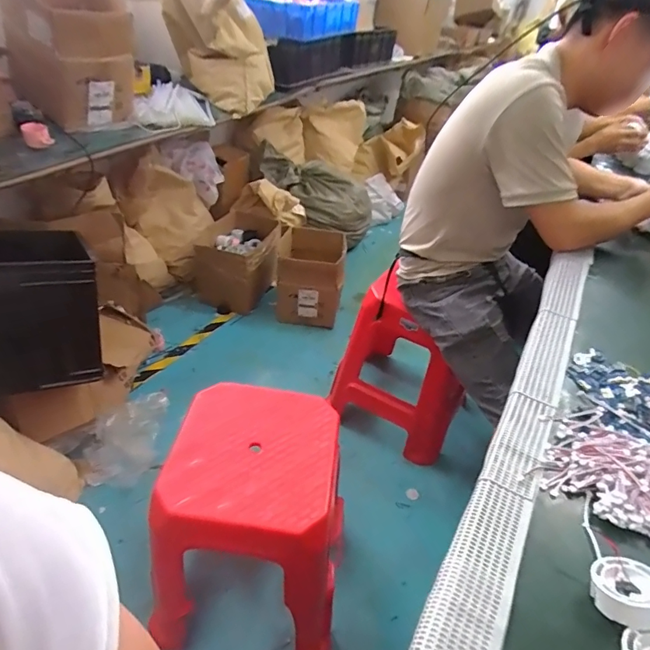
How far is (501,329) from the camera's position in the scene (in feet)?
3.426

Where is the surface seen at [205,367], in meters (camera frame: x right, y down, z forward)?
(-0.438, 0.157, 1.618)

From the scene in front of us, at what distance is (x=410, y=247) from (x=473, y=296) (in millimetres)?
192

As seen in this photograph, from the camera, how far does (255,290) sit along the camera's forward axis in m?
1.847

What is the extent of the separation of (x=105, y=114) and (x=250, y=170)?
0.912 m

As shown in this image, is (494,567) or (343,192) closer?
(494,567)

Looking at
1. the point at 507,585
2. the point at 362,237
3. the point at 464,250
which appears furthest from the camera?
the point at 362,237

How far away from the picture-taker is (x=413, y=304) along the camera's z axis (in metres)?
1.120

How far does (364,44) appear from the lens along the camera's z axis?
7.083 feet

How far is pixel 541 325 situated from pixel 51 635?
0.712 metres

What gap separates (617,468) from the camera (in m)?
0.480

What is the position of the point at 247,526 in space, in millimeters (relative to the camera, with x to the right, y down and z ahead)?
(-121, 315, 691)

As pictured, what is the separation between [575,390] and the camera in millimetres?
599

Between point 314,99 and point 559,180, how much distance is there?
1.528 metres

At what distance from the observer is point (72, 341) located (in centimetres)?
98.1

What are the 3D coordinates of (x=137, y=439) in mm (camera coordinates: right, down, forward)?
(-530, 322, 1251)

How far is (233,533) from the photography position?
703 mm

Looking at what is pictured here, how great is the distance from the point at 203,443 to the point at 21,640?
62.2cm

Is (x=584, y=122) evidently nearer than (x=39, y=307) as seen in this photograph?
No

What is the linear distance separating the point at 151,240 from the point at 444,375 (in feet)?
4.252

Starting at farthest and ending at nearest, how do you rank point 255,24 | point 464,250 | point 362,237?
1. point 362,237
2. point 255,24
3. point 464,250

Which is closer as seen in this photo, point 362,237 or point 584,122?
point 584,122

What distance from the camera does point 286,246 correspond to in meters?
1.811
